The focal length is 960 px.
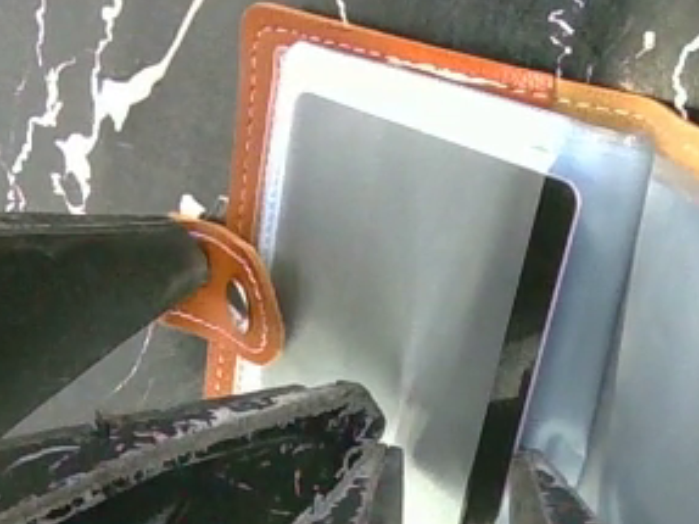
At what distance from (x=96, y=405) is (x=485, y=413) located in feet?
0.337

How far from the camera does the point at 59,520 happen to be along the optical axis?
0.354 ft

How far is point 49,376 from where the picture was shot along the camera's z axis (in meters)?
0.178

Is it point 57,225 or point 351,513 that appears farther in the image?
point 57,225

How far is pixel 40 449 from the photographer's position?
11.3 centimetres

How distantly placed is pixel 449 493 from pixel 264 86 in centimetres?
7.8

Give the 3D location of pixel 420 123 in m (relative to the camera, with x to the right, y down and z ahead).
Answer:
(0.011, -0.021, 0.150)

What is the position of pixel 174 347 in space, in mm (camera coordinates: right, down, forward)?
(-35, 18, 199)

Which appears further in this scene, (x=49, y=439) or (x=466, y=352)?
(x=466, y=352)

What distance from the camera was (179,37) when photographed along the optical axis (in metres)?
0.185

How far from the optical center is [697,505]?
0.113m

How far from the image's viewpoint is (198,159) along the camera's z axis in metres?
0.187

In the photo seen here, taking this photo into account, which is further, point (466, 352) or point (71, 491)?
point (466, 352)

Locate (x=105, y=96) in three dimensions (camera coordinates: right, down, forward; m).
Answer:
(-0.047, -0.032, 0.198)

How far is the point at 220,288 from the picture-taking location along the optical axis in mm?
182

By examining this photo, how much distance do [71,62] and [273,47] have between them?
51 millimetres

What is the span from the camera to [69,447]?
115mm

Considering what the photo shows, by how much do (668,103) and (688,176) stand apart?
0.066 ft

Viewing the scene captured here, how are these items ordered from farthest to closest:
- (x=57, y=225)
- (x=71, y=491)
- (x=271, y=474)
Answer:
(x=57, y=225) → (x=271, y=474) → (x=71, y=491)

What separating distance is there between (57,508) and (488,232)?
71mm

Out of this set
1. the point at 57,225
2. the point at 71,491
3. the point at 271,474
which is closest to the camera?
the point at 71,491

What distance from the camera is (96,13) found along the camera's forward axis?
19.6cm

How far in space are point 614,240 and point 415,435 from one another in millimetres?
48
